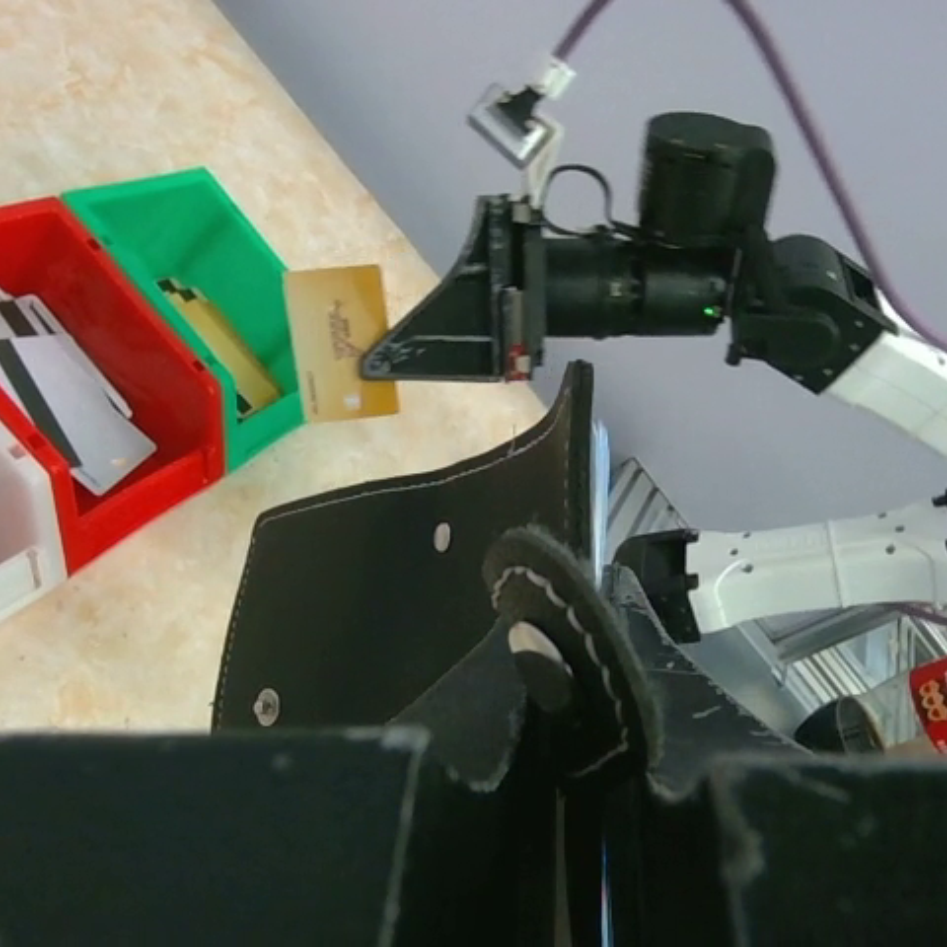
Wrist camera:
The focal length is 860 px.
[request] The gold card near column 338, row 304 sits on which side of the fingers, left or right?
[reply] left
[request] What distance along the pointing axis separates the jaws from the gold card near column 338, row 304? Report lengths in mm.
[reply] ~297 mm
